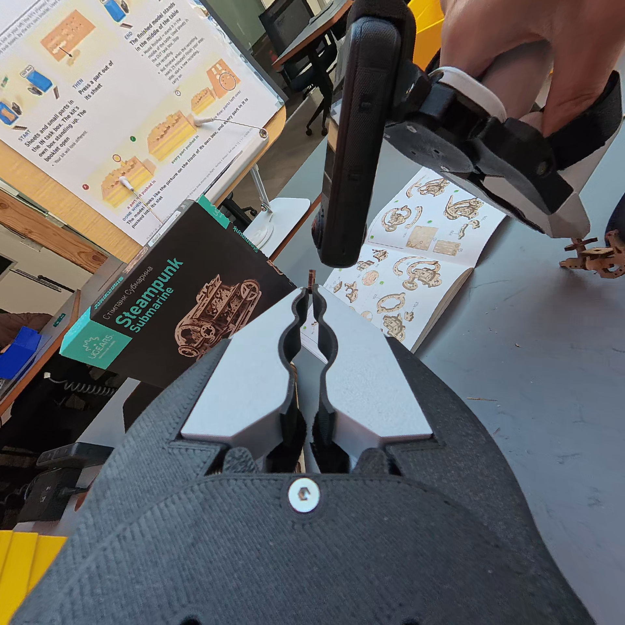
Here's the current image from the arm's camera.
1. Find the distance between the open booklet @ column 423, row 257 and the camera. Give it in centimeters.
27.7
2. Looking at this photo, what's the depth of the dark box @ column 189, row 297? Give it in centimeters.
28.6
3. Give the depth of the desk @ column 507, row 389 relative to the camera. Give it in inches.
7.2
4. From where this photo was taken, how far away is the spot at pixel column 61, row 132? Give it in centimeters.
31.5
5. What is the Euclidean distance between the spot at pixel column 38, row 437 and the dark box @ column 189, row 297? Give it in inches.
87.8
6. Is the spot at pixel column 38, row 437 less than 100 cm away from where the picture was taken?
No.
